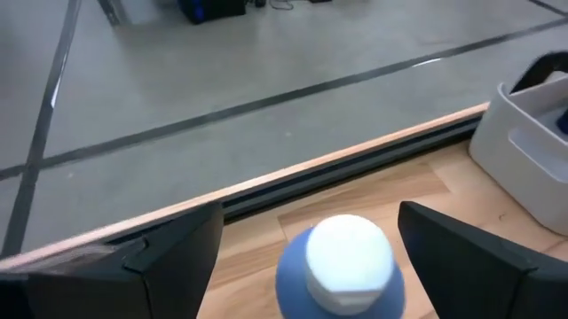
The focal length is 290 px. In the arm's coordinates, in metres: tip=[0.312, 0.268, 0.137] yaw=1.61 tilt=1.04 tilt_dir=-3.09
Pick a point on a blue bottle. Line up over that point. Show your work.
Blue bottle: pixel (340, 282)
Going straight down, the gripper lands at: (311, 230)
Offset right in the picture ≈ 0.006 m
Offset up in the picture ≈ -0.028 m
Picture right, in the arm's axes = (cos(yaw), sin(yaw)) = (cos(1.61), sin(1.61)) = (-0.039, 0.999)
Picture up, in the arm's axes = (-sin(yaw), cos(yaw)) = (-0.999, -0.039)
Move = offset right × picture right + offset up × picture up = 0.006 × (-0.039, 0.999) + (-0.028) × (-0.999, -0.039) = (0.028, 0.007) m
Target = tip + move = (0.312, 0.268) + (0.028, 0.007) = (0.340, 0.275) m
Distance to move = √(0.028² + 0.007²) = 0.029 m
Already lined up (within 0.02 m)? 0.029 ≥ 0.02, so no
